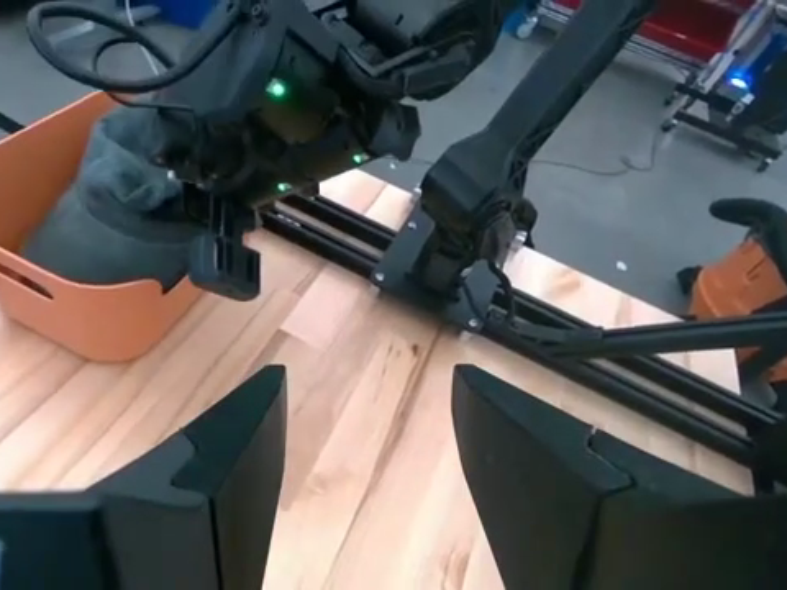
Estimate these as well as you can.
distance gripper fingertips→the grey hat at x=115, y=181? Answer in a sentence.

Measured at the fingertips, my distance to the grey hat at x=115, y=181 is 35.8 cm.

